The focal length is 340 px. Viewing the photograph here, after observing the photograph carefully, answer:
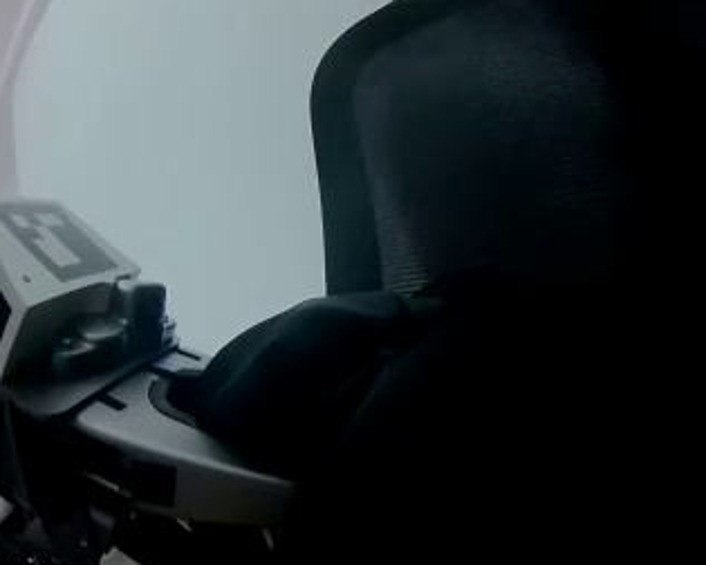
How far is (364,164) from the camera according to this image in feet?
1.24

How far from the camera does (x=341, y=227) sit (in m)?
0.37

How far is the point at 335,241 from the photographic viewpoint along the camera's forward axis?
1.195 ft

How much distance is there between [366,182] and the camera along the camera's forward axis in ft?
1.22
